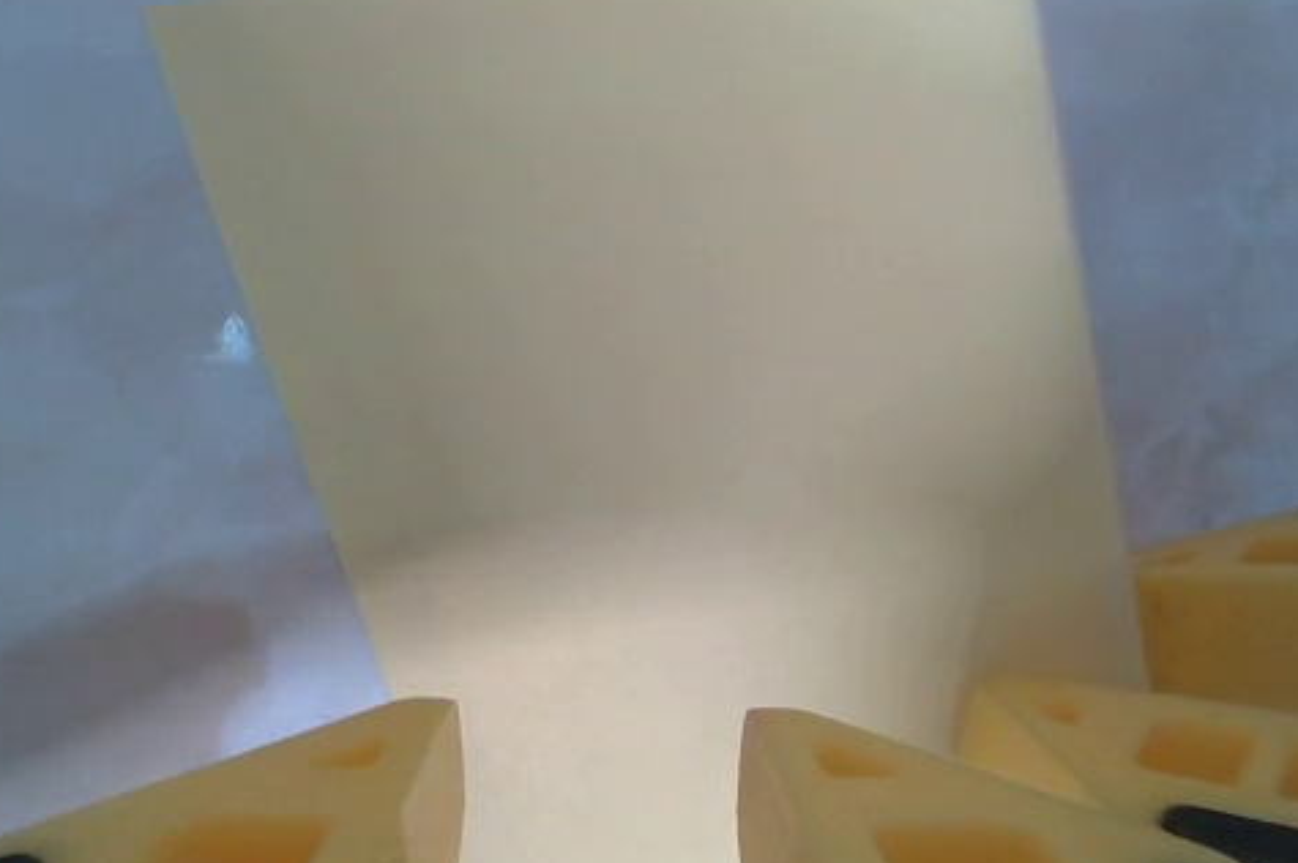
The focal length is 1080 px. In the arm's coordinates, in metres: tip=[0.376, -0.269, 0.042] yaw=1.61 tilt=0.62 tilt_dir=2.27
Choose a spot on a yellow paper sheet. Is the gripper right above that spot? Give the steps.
Yellow paper sheet: pixel (643, 206)
Going straight down, the gripper lands at: (483, 656)
Gap right in the image ≈ 0.018 m
Gap up in the image ≈ 0.049 m
Image right, in the arm's axes = (cos(yaw), sin(yaw)) = (cos(1.61), sin(1.61)) = (-0.039, 0.999)
Image up, in the arm's axes = (-sin(yaw), cos(yaw)) = (-0.999, -0.039)
Move = gap right × image right + gap up × image up = 0.018 × (-0.039, 0.999) + 0.049 × (-0.999, -0.039) = (-0.050, 0.016) m
New position = tip + move = (0.376, -0.269) + (-0.050, 0.016) = (0.326, -0.253) m
Length of the move = √((-0.050)² + 0.016²) = 0.052 m
Lined up (within 0.02 m)? 0.052 ≥ 0.02, so no
